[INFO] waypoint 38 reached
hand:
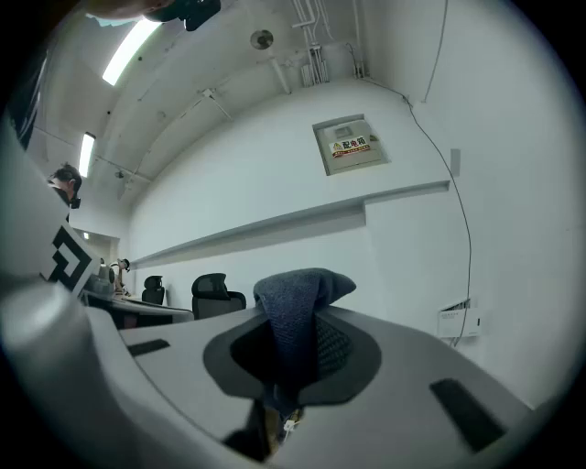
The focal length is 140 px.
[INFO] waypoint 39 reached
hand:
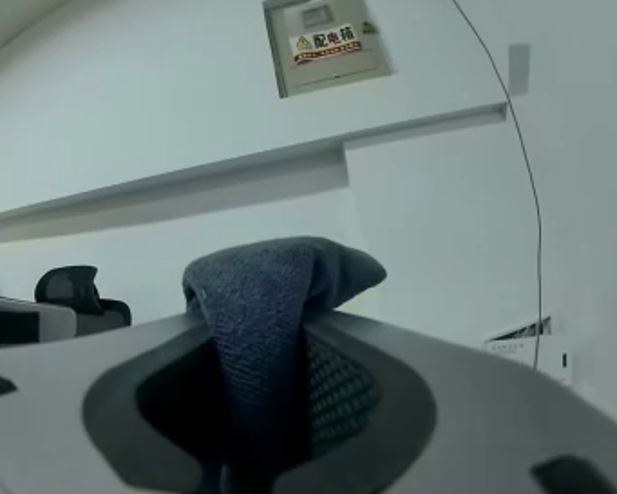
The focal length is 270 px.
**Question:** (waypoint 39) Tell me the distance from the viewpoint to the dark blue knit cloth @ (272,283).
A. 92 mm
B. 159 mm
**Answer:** A

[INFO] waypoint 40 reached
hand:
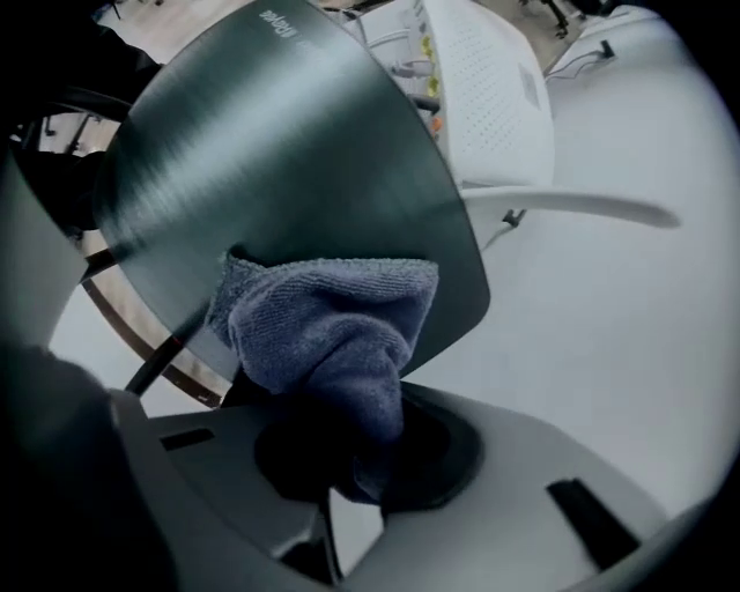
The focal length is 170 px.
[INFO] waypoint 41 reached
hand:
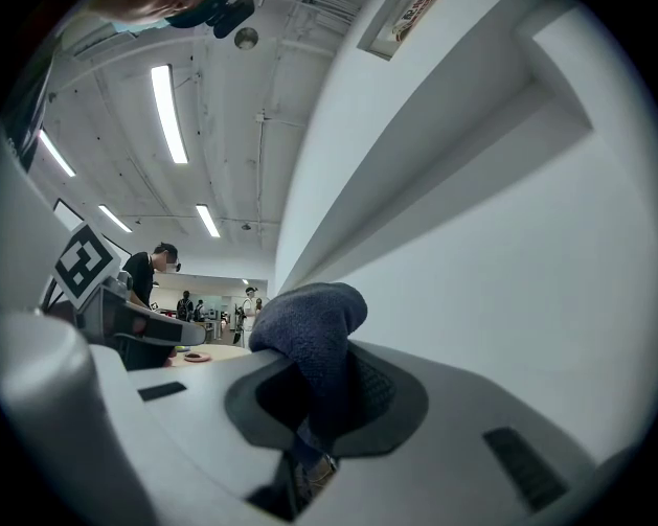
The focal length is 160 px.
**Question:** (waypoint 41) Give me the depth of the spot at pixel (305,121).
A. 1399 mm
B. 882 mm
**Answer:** A

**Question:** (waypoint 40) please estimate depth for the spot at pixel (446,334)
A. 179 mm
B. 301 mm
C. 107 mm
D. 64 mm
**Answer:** C

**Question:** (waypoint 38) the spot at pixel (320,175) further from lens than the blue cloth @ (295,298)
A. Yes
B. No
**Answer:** A

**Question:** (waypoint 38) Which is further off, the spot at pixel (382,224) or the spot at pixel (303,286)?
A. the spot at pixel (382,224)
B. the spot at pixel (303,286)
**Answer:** A

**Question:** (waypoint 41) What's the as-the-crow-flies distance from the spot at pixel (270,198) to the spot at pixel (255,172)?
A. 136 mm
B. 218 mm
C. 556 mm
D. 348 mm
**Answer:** C

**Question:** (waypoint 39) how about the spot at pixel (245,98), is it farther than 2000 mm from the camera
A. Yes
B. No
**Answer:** B

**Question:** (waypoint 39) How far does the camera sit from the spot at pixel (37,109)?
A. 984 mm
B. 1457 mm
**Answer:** A

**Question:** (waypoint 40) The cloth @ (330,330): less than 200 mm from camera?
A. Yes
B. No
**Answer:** A

